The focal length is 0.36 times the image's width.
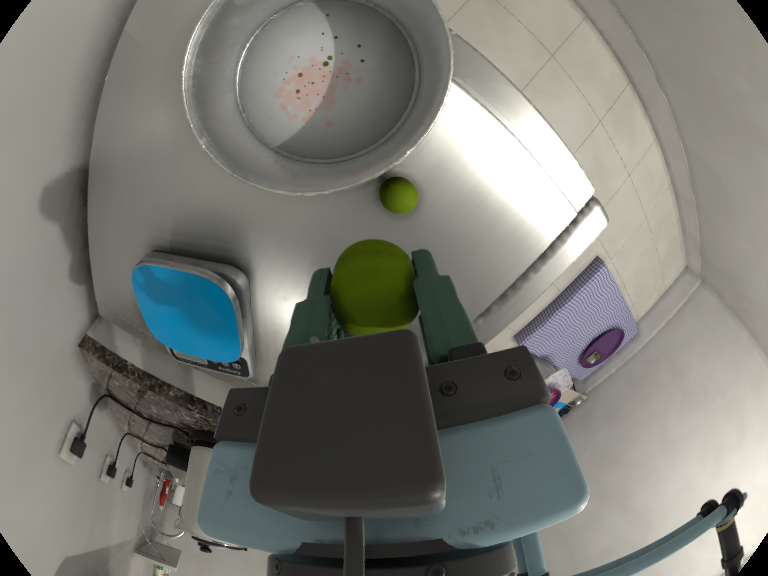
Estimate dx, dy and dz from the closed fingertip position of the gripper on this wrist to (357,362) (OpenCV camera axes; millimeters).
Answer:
(0, 19, -107)

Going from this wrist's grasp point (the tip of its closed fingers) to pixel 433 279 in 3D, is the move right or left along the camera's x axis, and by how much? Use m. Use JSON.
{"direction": "right", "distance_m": 0.027}

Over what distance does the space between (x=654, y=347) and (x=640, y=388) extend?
0.383 m

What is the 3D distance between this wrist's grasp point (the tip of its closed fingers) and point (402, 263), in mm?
32

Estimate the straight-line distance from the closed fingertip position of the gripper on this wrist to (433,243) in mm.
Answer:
121

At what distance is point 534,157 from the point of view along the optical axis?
208mm

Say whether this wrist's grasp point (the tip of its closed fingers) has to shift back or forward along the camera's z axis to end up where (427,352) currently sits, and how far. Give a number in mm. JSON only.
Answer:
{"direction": "back", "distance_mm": 39}

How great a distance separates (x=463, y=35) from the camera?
2.210 feet

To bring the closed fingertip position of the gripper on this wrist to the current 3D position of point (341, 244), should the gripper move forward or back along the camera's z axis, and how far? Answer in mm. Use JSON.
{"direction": "forward", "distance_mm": 97}

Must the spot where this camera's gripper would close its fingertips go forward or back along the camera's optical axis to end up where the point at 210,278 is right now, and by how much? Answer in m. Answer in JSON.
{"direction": "forward", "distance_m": 0.058}

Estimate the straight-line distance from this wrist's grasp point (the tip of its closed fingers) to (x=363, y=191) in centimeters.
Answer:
10.3

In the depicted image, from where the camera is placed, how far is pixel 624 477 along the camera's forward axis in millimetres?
1237

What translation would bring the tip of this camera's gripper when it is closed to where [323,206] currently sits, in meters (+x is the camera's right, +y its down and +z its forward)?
(-0.048, -0.067, 0.072)

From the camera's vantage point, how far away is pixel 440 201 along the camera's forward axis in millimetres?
234

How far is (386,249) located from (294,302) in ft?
0.637

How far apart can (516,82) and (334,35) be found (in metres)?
1.054

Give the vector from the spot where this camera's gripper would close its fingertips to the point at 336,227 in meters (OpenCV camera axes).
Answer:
(-0.038, -0.050, 0.086)

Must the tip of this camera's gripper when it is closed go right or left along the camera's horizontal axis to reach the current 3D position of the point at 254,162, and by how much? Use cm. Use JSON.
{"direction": "left", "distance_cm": 8.3}

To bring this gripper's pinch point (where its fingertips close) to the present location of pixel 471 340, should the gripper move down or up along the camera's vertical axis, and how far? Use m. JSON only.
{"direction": "down", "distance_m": 0.023}

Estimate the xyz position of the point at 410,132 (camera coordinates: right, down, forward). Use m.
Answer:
(0.017, -0.098, 0.154)
